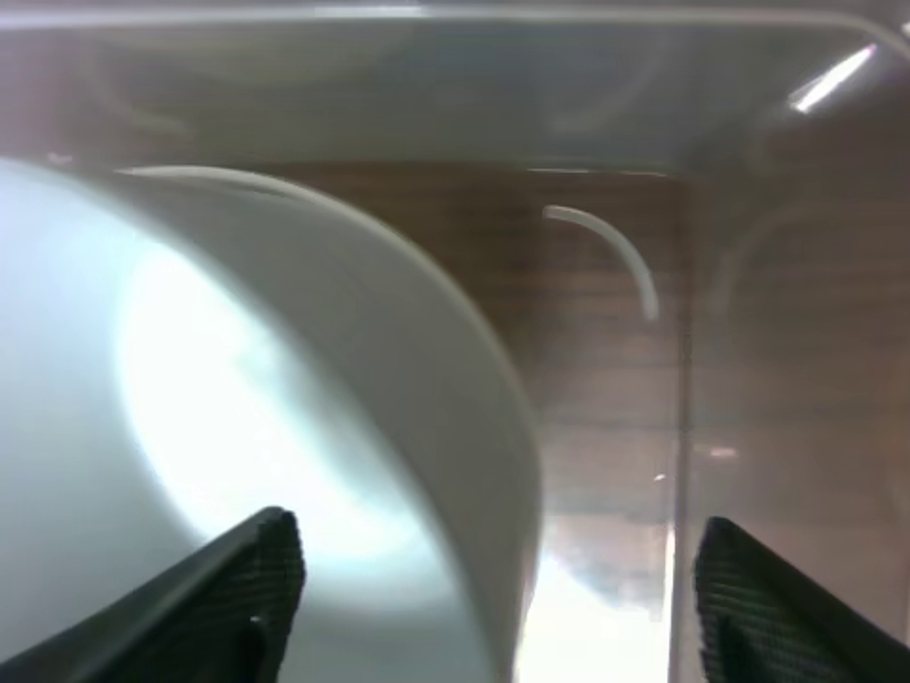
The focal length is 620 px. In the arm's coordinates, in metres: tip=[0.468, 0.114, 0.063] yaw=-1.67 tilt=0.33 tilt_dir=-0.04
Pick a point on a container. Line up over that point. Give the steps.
Container: pixel (831, 152)
Spot straight below the gripper: (497, 445)
Offset right in the image: about 0.082 m
Offset up in the image: about 0.076 m
Image right, in the arm's axes = (cos(yaw), sin(yaw)) = (cos(-1.67), sin(-1.67)) = (-0.099, -0.995)
Image up, in the arm's axes = (-sin(yaw), cos(yaw)) = (0.995, -0.099)
Move = offset right * image right + offset up * image up = 0.082 * (-0.099, -0.995) + 0.076 * (0.995, -0.099) = (0.068, -0.089) m
New position = tip + move = (0.468, 0.114) + (0.068, -0.089) = (0.536, 0.025) m
Length of the move = sqrt(0.068^2 + (-0.089)^2) = 0.112 m
Lined up before the move (within 0.02 m)? 0.112 >= 0.02, so no
